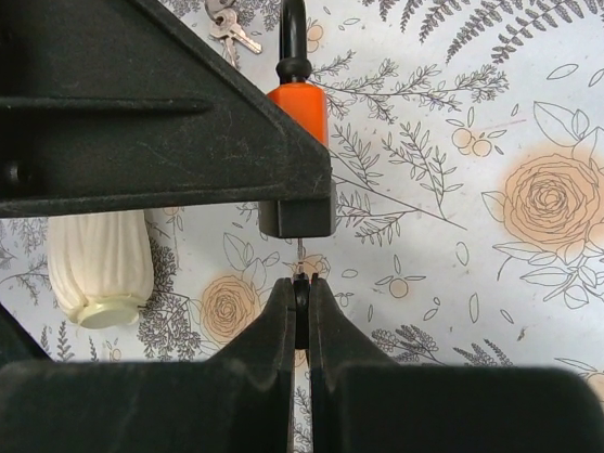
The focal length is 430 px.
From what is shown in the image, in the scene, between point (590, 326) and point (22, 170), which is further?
point (590, 326)

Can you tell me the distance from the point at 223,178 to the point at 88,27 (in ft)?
0.147

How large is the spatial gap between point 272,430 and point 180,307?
8.55 inches

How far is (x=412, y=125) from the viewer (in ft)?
0.689

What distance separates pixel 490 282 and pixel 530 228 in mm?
29

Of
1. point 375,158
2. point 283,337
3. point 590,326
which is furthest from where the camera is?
point 375,158

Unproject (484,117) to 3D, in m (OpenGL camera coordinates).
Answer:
(0.085, 0.051, -0.196)

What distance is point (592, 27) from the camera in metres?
0.181

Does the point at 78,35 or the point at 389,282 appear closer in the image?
the point at 78,35

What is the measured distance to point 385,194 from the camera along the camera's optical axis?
21.1 cm

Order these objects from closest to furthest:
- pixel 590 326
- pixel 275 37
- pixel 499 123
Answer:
pixel 590 326
pixel 499 123
pixel 275 37

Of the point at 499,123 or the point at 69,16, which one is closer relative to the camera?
the point at 69,16

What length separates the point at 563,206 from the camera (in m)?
0.177

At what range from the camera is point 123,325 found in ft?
0.899

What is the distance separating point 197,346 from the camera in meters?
0.247

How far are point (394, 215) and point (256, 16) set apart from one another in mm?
152

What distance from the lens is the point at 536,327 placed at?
0.176m

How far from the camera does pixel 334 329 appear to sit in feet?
0.315

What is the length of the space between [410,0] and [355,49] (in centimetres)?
3.6

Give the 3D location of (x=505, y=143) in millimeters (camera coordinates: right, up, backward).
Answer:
(92, 37, -190)

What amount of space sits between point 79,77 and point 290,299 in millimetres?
75

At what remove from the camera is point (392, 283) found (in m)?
0.204

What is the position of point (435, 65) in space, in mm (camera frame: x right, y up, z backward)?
(66, 79, -209)
